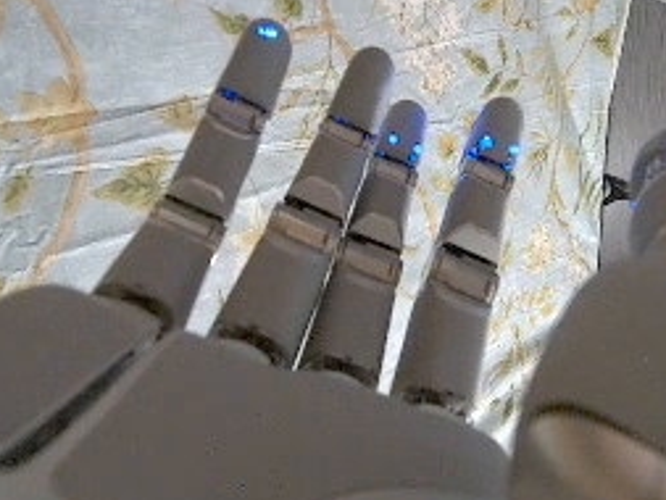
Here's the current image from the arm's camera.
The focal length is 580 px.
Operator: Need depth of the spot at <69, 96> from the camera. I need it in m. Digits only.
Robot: 0.373
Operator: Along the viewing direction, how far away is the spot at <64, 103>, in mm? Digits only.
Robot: 371
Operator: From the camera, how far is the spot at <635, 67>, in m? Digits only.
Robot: 1.736
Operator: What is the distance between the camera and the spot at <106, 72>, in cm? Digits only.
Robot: 38.3
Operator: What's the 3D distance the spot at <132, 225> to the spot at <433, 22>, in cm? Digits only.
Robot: 33.8
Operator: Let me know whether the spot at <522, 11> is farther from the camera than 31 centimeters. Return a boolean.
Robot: true
